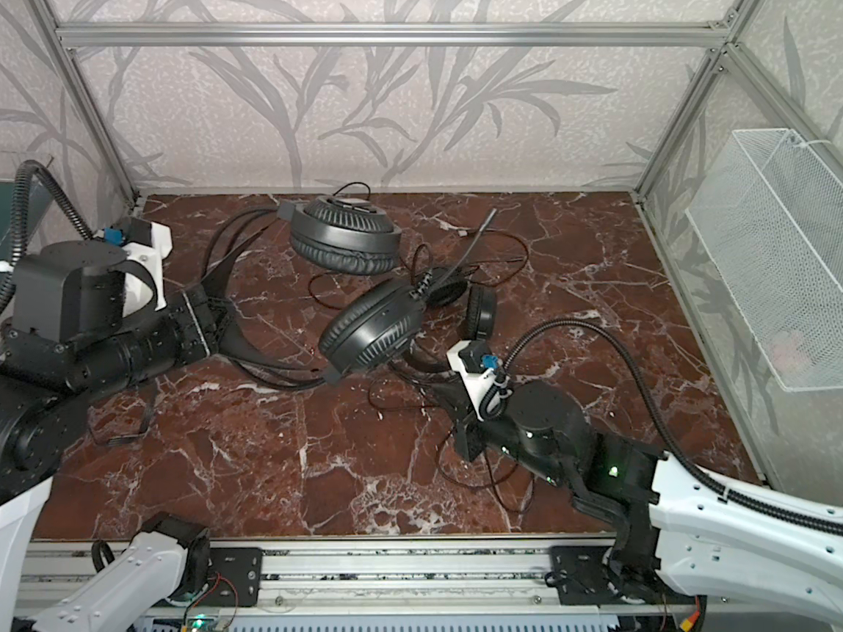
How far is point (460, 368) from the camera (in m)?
0.655
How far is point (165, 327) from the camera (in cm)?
47.1
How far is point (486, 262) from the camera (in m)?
1.110
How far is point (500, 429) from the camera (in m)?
0.646
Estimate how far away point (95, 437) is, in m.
0.887
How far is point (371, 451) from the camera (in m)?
0.871
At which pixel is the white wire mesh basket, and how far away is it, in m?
(813, 315), 0.790 m
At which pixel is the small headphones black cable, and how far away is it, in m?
(462, 233), 1.160 m
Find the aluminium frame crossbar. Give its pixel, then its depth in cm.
(68, 34), 95.7 cm
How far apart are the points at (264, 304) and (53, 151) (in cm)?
48.1
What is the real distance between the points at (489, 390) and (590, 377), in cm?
41.4
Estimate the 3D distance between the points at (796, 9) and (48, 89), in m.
1.261
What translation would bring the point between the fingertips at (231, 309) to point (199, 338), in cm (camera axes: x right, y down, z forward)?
-0.1, 1.1, -10.9
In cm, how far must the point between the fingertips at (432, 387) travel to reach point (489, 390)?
13.1
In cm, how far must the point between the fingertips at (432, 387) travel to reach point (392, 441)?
17.7
